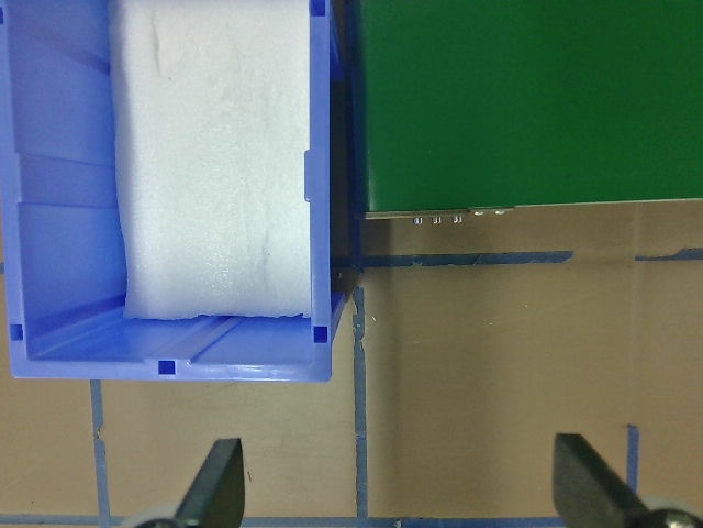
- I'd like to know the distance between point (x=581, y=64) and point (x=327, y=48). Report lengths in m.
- It comes to 0.177 metres.
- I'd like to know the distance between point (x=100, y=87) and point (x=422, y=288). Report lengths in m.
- It comes to 0.304 metres.
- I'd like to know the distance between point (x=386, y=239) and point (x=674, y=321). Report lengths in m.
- It comes to 0.256 metres.
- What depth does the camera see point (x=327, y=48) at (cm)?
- 29.4 centimetres.
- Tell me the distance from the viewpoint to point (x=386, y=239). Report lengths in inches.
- That's 17.0 inches.
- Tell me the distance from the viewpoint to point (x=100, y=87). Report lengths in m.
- The camera is 0.397 metres from point (x=100, y=87).
